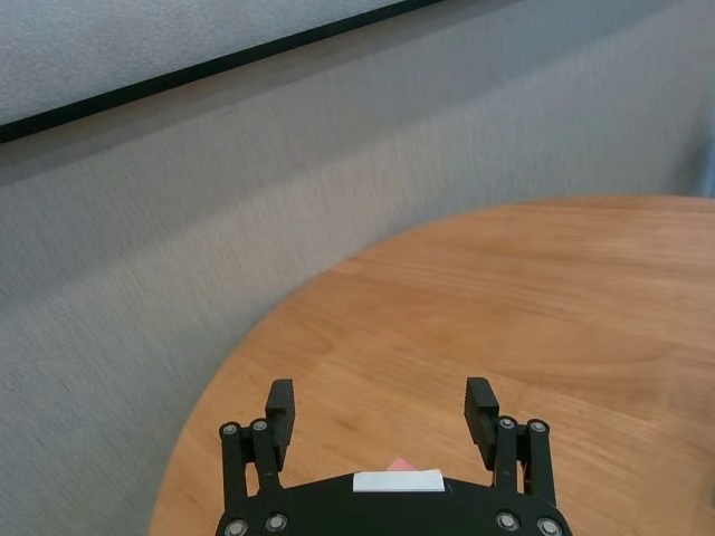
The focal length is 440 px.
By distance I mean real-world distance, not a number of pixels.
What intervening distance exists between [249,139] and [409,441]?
1.033 feet

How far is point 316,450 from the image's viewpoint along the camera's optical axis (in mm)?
309

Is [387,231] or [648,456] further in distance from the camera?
[387,231]

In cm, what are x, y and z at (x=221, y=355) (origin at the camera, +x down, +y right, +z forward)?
(9.2, -14.4, 48.4)

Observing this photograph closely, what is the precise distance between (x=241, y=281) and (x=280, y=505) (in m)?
0.387

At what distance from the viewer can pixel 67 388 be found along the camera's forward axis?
40.2 cm

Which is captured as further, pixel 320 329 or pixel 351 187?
pixel 351 187

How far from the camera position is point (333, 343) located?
16.00 inches

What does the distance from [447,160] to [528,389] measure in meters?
0.370

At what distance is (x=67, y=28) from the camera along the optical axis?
31.4 cm

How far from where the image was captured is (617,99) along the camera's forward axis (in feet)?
2.584

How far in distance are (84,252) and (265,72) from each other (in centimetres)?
23.5

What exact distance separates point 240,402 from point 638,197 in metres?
0.465

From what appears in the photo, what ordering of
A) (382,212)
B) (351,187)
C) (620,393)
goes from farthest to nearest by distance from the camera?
1. (382,212)
2. (351,187)
3. (620,393)

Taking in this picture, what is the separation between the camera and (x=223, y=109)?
0.410 m

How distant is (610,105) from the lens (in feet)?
2.560

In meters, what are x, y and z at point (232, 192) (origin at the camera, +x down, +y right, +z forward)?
(-0.080, -0.120, 0.438)

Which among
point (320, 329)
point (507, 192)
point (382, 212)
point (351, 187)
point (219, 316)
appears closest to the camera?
point (320, 329)

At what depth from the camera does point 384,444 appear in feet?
0.976

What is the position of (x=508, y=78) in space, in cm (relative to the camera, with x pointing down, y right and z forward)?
(-27.4, 22.1, 61.4)

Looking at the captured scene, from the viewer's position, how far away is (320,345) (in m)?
0.410

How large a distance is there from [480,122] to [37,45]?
0.504m

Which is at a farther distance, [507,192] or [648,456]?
[507,192]
